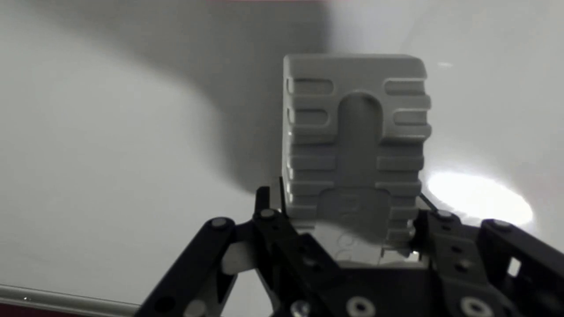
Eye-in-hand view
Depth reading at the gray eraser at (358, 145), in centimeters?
12.2
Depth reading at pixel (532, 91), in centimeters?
19.9
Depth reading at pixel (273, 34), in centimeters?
20.2
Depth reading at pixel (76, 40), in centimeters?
21.3
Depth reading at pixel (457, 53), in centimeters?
19.4
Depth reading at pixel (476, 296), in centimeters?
7.4
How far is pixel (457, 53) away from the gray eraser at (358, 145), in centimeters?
12.7
